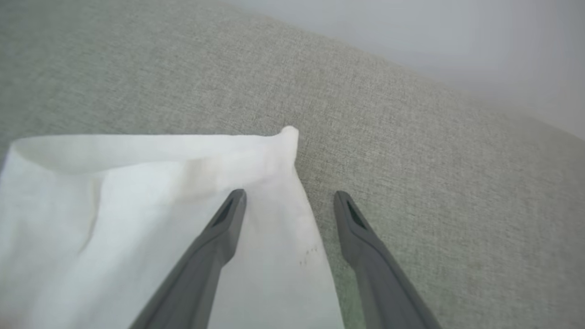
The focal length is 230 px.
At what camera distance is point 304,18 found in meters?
0.297

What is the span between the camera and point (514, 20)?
22.8 centimetres

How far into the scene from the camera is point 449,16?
247 mm

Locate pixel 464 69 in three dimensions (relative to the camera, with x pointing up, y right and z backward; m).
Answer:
(0.120, 0.217, -0.284)

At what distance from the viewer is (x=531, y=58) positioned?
9.80 inches

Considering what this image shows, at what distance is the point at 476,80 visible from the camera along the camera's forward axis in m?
0.287

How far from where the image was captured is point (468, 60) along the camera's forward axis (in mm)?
275

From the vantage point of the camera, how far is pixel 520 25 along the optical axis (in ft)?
0.751

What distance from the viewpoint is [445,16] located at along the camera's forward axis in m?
0.249

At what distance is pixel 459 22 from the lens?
0.816ft
